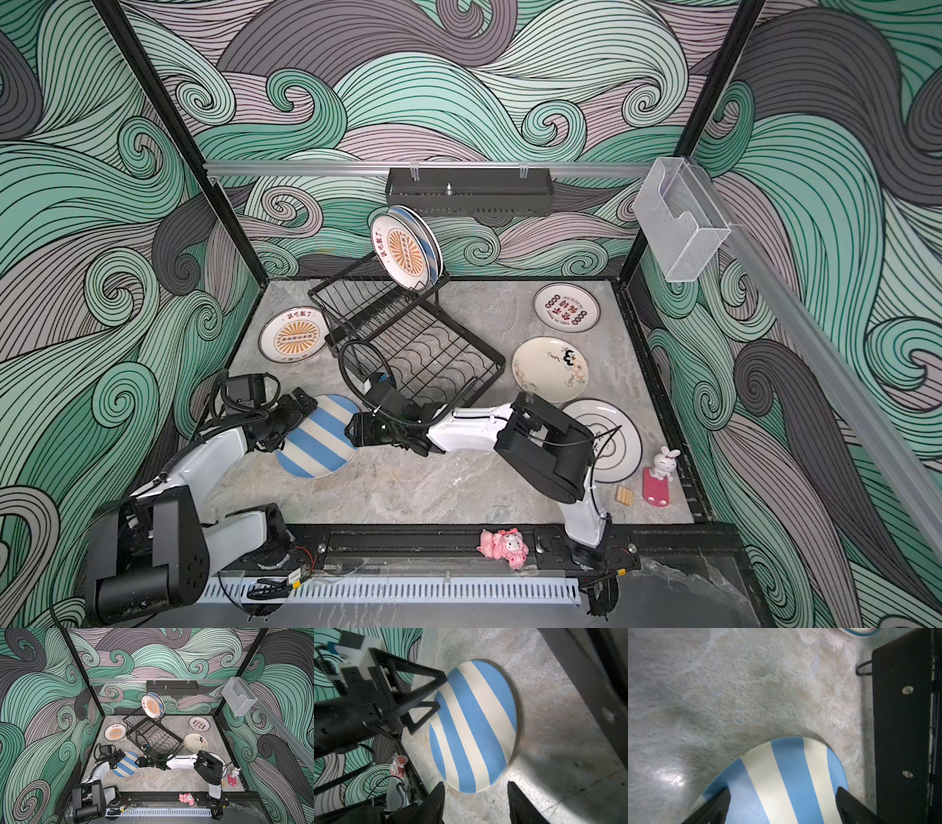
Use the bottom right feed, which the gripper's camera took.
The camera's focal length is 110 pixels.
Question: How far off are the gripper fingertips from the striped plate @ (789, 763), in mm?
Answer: 30

